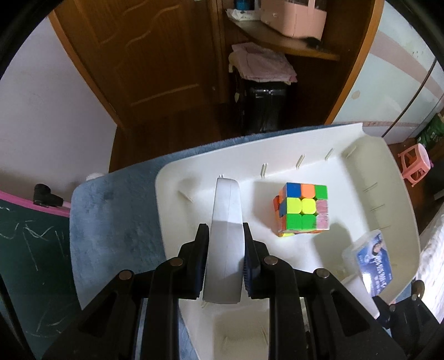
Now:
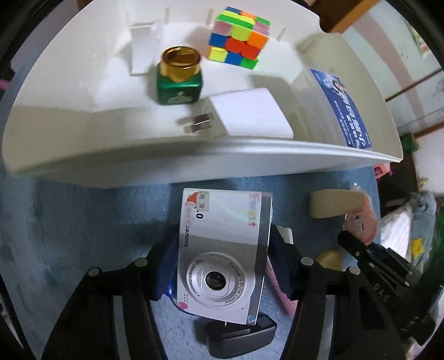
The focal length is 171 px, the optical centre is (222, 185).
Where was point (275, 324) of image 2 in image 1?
out of view
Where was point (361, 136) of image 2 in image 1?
[384, 282]
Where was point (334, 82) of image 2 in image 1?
[374, 247]
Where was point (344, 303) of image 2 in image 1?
on the gripper
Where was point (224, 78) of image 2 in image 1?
[295, 253]
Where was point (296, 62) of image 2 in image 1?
[345, 181]
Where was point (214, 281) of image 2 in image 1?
out of view
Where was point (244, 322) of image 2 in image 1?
out of view
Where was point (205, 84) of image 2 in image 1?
hidden
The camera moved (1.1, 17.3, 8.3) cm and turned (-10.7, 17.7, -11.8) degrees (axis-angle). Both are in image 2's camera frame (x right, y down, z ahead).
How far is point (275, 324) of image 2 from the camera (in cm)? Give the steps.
Match in image 1: out of view, so can't triangulate
Depth: about 10.3 cm
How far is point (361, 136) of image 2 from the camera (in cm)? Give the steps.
Match in image 1: (384, 282)
Lens distortion: too large to triangulate
Depth: about 10.7 cm
